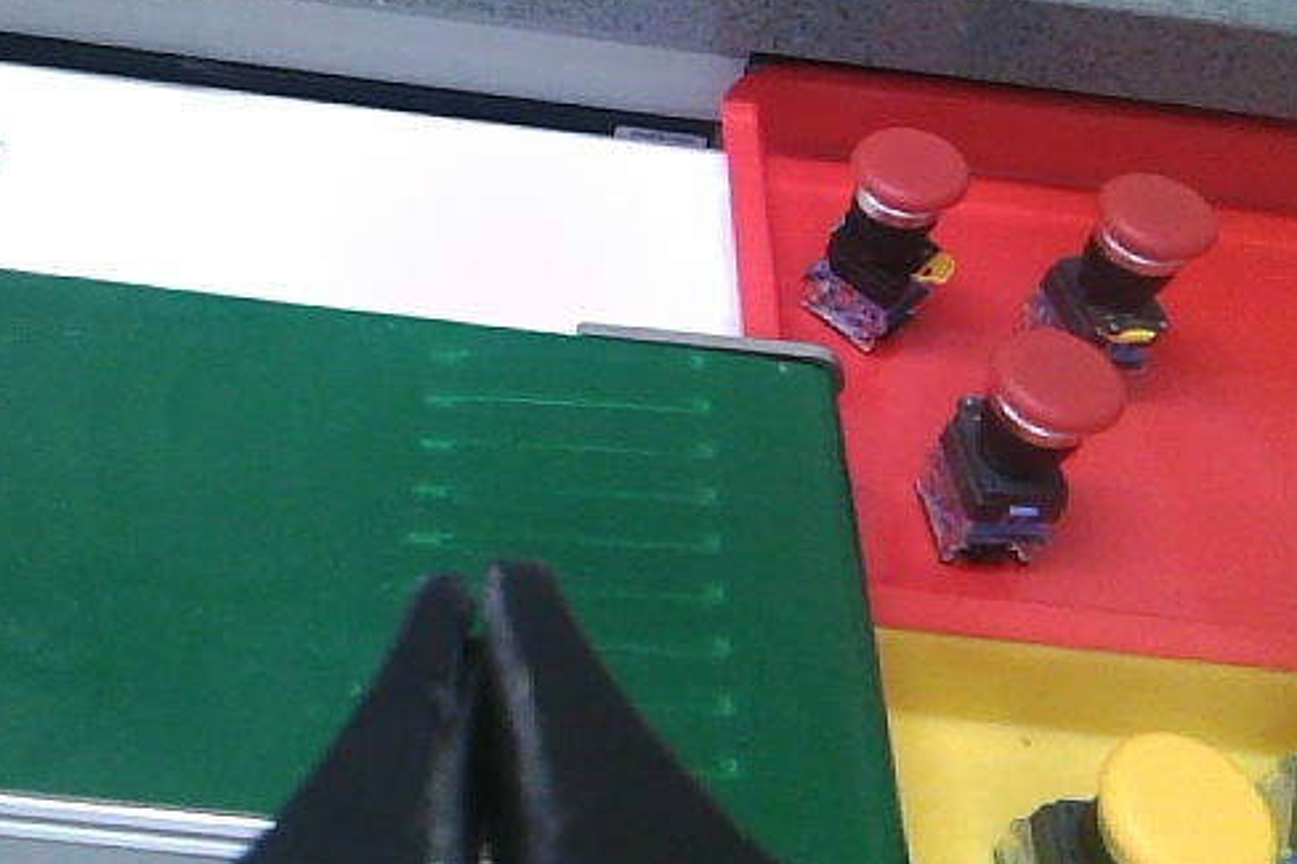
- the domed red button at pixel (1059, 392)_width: 3.4 centimeters
